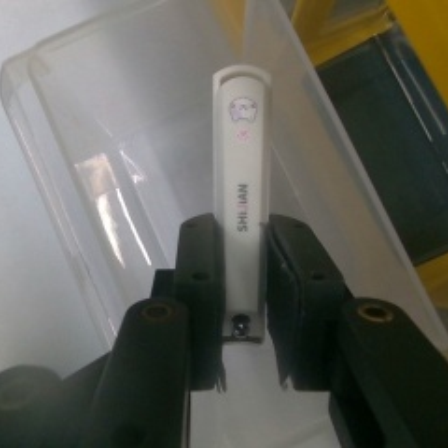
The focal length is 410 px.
the white nail clipper depth estimate (metres)	0.087
the white nail clipper grasp width (metres)	0.011
length (the white nail clipper) (metres)	0.060
